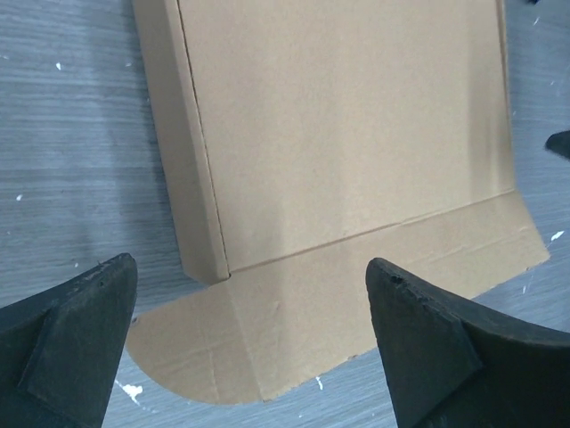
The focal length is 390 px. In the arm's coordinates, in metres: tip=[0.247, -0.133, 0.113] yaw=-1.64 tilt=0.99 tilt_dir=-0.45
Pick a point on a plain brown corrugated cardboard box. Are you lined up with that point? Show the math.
Plain brown corrugated cardboard box: pixel (330, 102)
Spot straight below the gripper: (207, 254)
Offset right in the image ≈ 0.069 m
Offset up in the image ≈ 0.082 m
Image right, in the arm's axes = (cos(yaw), sin(yaw)) = (cos(-1.64), sin(-1.64)) = (-0.069, -0.998)
Image up, in the arm's axes = (-sin(yaw), cos(yaw)) = (0.998, -0.069)
Move = offset right × image right + offset up × image up = 0.069 × (-0.069, -0.998) + 0.082 × (0.998, -0.069) = (0.077, -0.075) m
Target = tip + move = (0.247, -0.133) + (0.077, -0.075) = (0.324, -0.208) m
Distance to move = √(0.077² + (-0.075)²) = 0.107 m
Lined up (within 0.02 m)? 0.107 ≥ 0.02, so no
